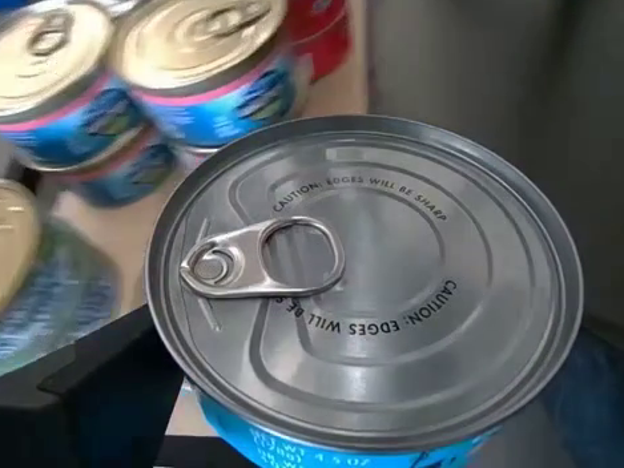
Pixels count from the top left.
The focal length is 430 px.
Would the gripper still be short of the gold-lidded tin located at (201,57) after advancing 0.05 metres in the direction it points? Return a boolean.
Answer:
true
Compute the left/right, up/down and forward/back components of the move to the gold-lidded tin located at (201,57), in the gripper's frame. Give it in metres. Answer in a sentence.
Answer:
In the end effector's own frame, reaching the gold-lidded tin located at (201,57) takes a move of 0.062 metres to the left, 0.064 metres up and 0.110 metres forward.
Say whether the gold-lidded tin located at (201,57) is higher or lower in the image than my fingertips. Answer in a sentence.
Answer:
The gold-lidded tin located at (201,57) is higher in the image.
